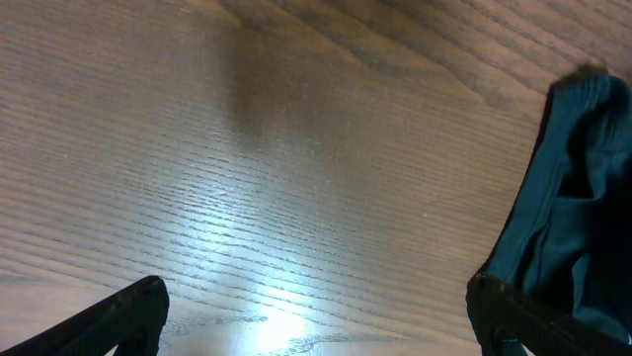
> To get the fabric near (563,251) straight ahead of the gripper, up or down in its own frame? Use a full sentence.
In the gripper frame, pointing straight at the fabric near (563,251) requires the gripper to move down.
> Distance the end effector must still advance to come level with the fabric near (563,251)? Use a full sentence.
In the gripper's forward direction, the gap from the tips to the fabric near (563,251) measures 0.126m.
